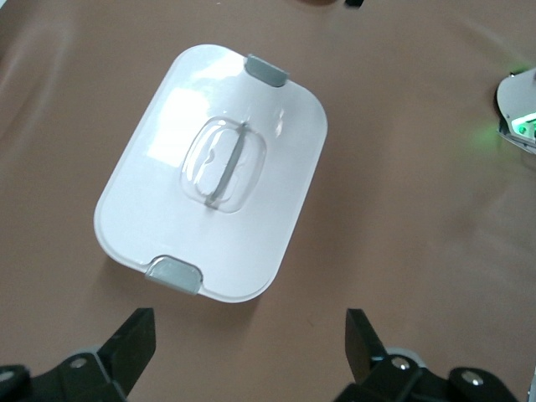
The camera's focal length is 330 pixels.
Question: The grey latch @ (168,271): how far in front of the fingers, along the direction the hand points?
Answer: 219 millimeters

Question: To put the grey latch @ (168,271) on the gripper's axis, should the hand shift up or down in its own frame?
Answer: down

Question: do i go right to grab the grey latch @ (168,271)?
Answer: no

